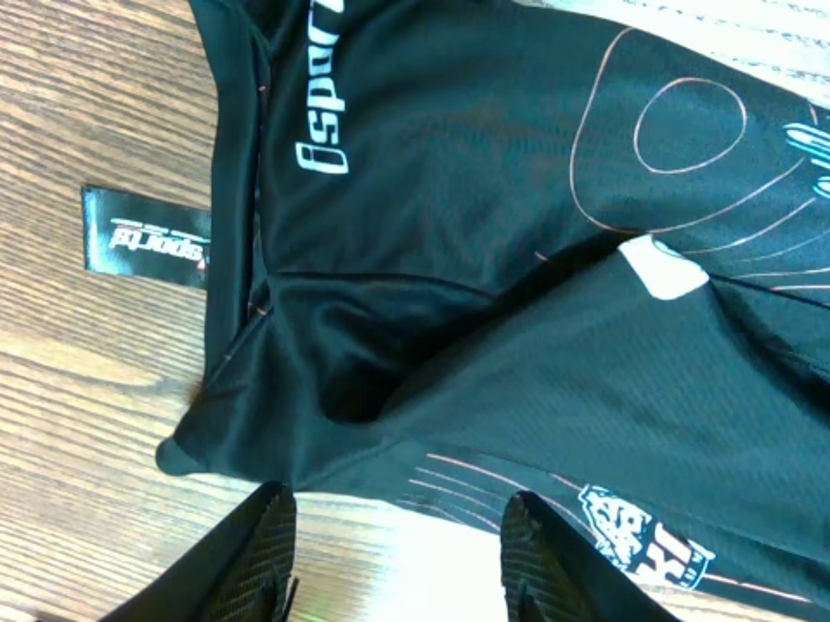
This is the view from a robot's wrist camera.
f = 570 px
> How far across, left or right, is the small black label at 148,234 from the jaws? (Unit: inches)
3.4 in to the left
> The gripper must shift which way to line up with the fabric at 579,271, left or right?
Right
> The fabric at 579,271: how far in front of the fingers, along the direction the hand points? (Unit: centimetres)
8.6 cm
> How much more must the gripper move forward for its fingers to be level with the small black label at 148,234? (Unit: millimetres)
112 mm
